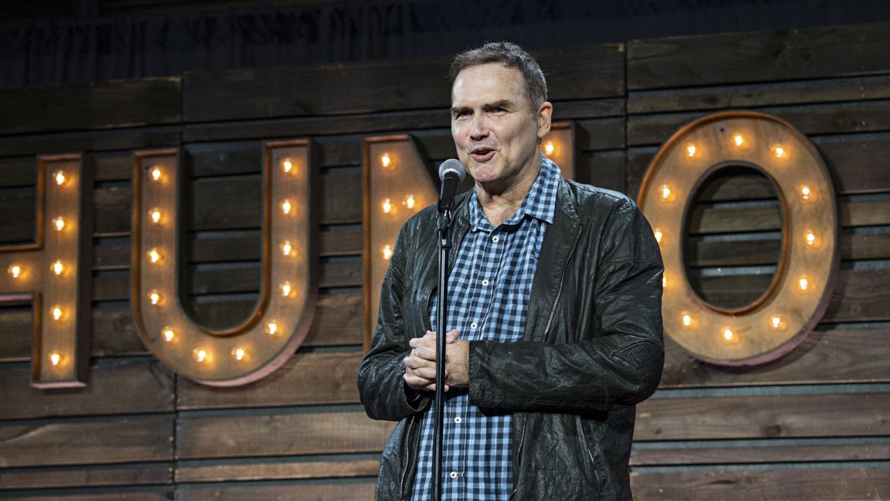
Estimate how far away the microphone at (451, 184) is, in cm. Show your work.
Opposite edges: (449, 158), (450, 208)
Actual size across the view: about 10.6 cm
Size in the image = sqrt((450 - 449)^2 + (208 - 158)^2) = 50 px
Focal length: about 2050 px
Depth = focal length * actual size / size in the image = 2050 * 10.6 / 50 = 434.6 cm
